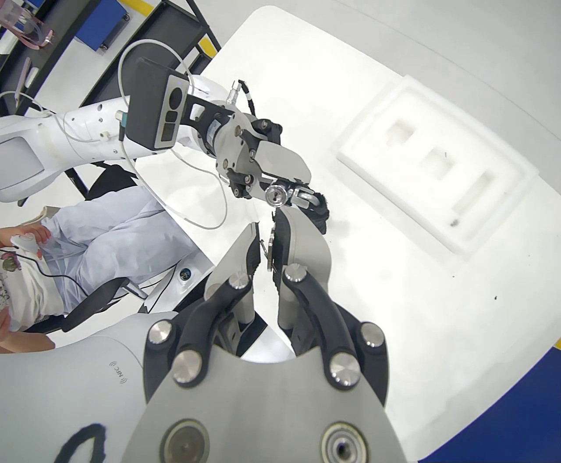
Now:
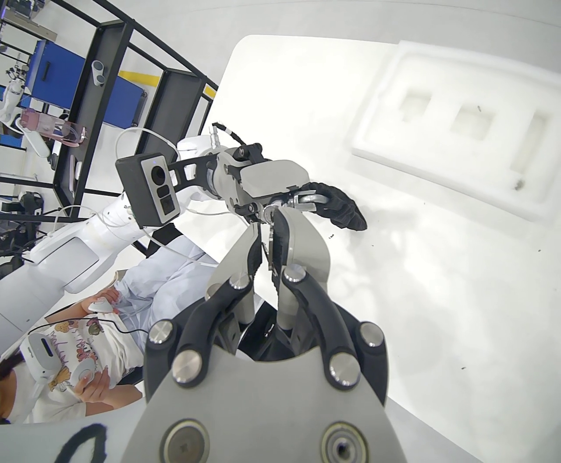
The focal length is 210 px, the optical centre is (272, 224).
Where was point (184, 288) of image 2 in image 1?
[129, 243]
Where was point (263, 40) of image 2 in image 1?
[284, 18]
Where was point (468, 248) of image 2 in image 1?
[403, 262]
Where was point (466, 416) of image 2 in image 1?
hidden
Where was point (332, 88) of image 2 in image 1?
[336, 91]
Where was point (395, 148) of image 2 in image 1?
[374, 164]
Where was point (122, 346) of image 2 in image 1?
[41, 290]
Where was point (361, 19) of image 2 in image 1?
[370, 37]
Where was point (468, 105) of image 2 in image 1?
[438, 149]
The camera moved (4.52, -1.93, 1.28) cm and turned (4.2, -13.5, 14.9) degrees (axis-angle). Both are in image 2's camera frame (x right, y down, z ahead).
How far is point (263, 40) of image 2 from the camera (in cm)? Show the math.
Same point in image 1: (284, 18)
Lens distortion: too large to triangulate
Depth ~ 53.2 cm
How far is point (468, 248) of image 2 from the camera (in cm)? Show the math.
Same point in image 1: (403, 262)
Lens distortion: too large to triangulate
Depth ~ 32.2 cm
